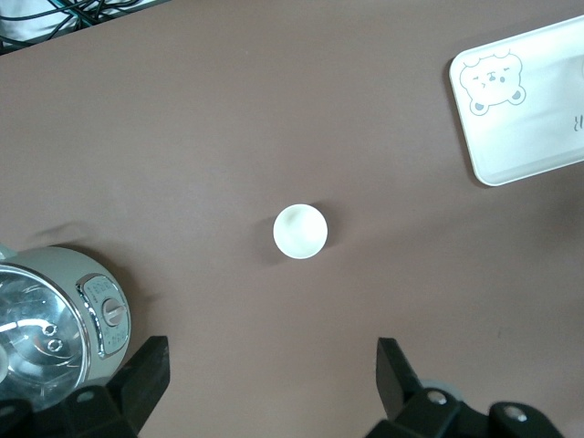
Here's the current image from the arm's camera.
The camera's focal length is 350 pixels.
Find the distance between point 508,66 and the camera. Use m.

Approximately 0.564 m.

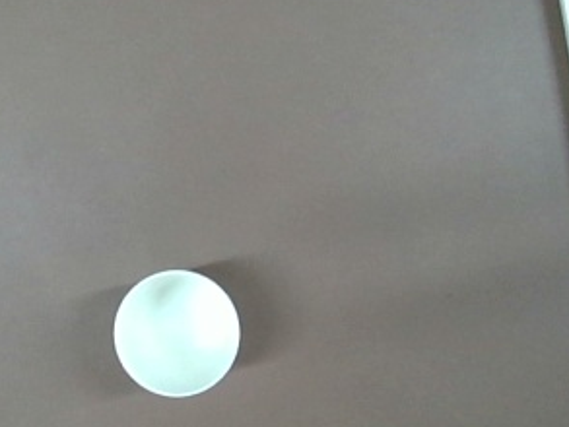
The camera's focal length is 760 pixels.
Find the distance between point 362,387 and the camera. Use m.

Approximately 0.545 m.

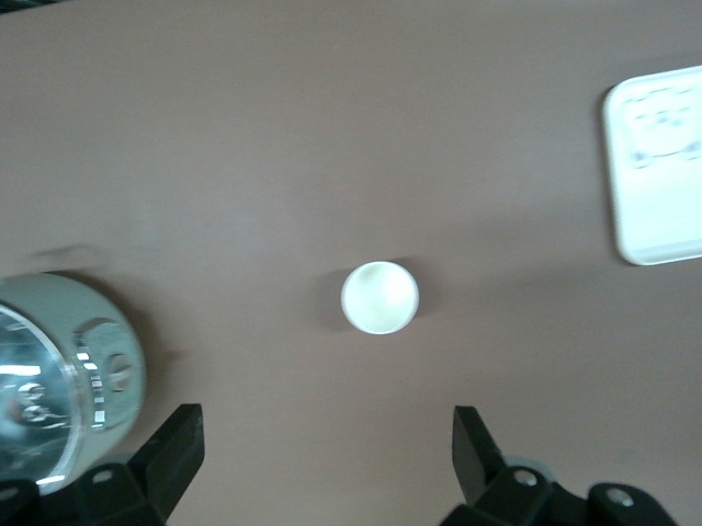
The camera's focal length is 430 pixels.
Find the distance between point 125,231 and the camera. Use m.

Approximately 0.533 m.

